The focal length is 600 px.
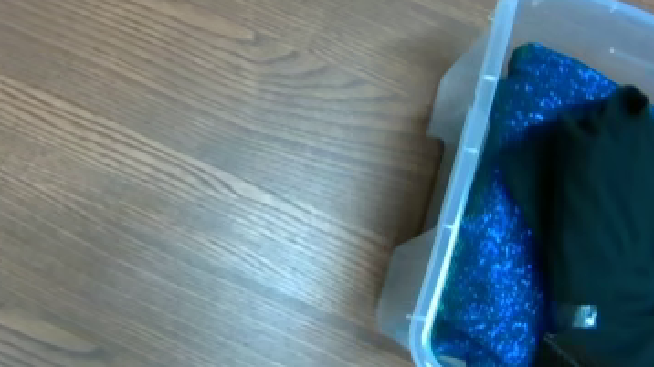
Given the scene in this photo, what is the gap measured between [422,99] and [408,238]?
12.1 cm

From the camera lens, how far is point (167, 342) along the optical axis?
44.4cm

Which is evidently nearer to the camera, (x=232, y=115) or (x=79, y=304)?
(x=79, y=304)

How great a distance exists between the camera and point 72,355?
1.396 feet

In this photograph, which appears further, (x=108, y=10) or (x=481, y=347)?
(x=108, y=10)

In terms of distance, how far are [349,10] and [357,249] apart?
0.209 meters

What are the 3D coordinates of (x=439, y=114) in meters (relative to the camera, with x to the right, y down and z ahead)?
(0.092, -0.059, 0.516)

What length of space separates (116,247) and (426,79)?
11.74 inches

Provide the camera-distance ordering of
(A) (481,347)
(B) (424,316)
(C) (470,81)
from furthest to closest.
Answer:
1. (C) (470,81)
2. (A) (481,347)
3. (B) (424,316)

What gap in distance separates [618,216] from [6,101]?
43.7cm

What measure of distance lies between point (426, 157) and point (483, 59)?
0.435 feet

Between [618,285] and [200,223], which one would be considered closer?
[618,285]

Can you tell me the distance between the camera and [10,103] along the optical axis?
442mm

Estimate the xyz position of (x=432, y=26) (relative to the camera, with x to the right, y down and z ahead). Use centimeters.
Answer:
(9.2, -14.1, 54.1)

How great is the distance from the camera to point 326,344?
47.2 cm

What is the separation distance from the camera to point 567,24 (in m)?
0.450

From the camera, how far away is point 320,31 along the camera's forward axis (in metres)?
0.515

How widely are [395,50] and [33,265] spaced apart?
34.9cm

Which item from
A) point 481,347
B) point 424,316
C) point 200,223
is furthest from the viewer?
point 200,223

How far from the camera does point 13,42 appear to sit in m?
0.450

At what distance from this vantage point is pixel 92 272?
43.8 cm

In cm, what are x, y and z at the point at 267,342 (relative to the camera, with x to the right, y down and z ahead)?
(-4.7, 12.2, 46.2)

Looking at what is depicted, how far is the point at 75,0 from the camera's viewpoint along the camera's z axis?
0.468 meters
